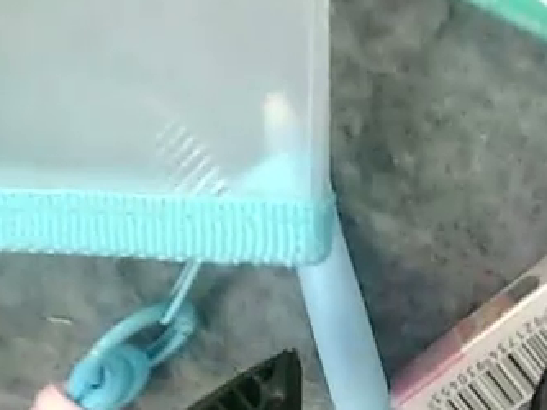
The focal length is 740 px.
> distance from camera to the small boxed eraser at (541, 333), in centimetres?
13.0 cm.
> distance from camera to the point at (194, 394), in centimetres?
15.4 cm.
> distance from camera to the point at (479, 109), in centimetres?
14.3 cm.
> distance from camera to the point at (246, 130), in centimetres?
14.7 cm.
